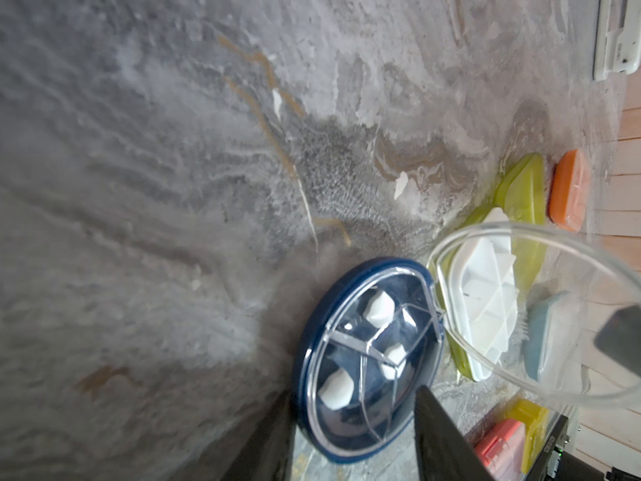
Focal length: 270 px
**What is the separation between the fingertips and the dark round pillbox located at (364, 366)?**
1.3 cm

